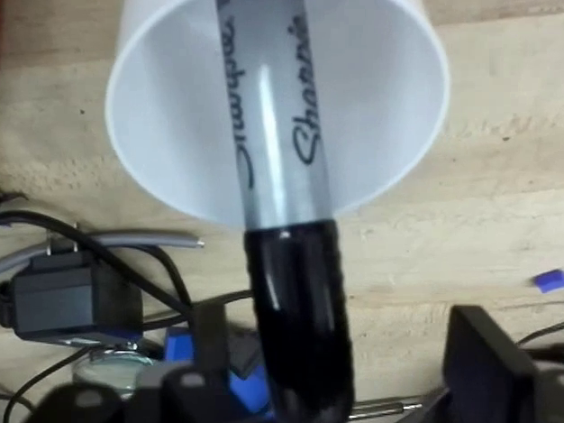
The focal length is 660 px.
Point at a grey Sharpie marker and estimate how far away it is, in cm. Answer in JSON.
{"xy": [265, 36], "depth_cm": 13.6}
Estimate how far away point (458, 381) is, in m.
0.161
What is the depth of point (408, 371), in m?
0.445
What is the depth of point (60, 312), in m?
0.280
